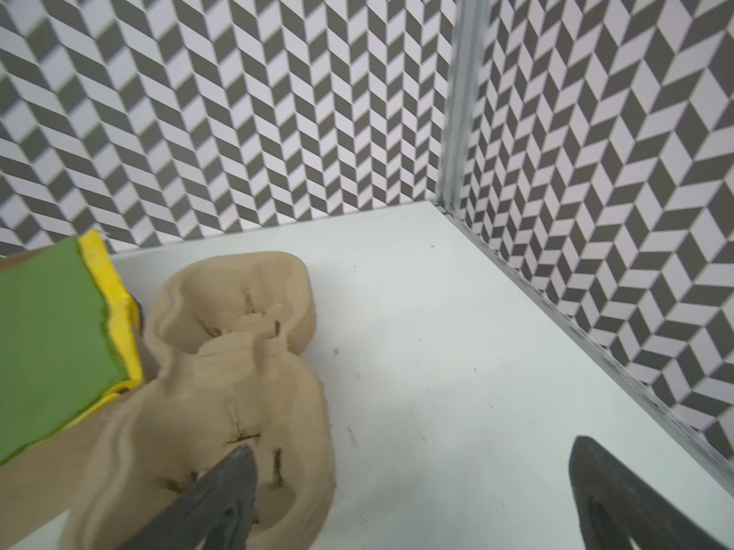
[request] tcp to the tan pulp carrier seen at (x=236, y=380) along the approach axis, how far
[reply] Around 3.1 inches
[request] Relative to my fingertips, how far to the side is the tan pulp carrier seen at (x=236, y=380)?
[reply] Left 3.7 inches
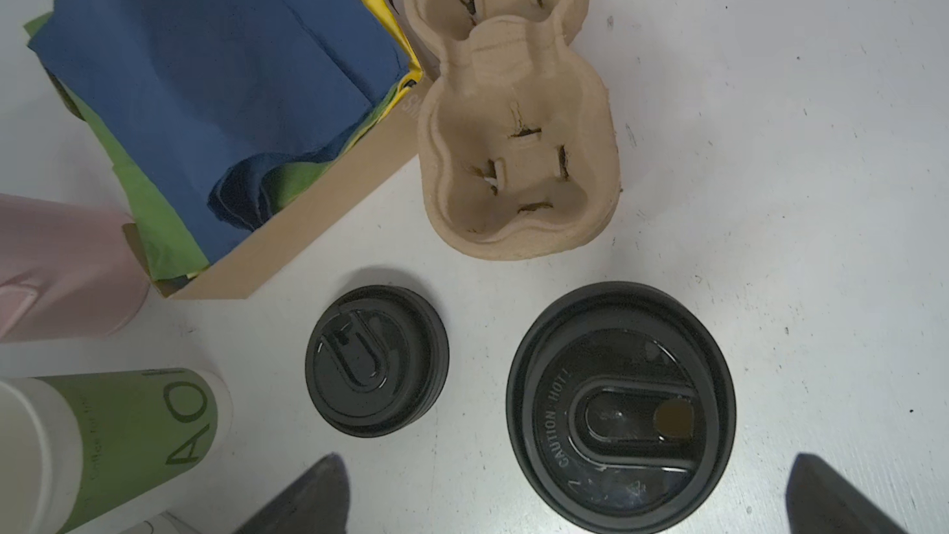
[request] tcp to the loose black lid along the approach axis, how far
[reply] Around 5.6 inches
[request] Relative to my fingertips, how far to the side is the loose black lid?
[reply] Left 4.0 inches
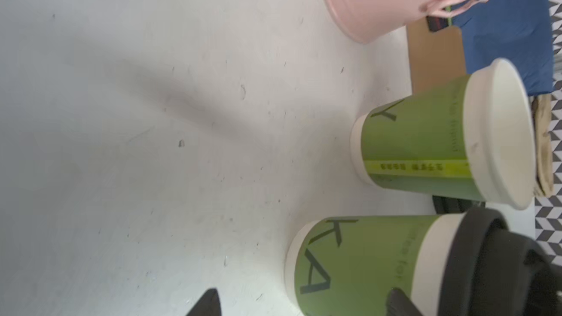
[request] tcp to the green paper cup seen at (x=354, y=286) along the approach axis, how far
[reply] Around 1.4 inches
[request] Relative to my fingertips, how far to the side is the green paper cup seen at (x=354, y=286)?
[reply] Right 1.2 inches
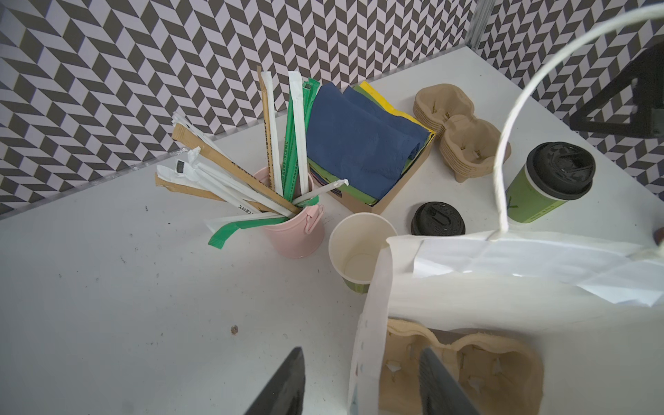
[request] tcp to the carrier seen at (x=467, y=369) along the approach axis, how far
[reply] Around 4.7 inches
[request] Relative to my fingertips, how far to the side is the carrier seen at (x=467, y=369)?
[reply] Right 5.6 inches
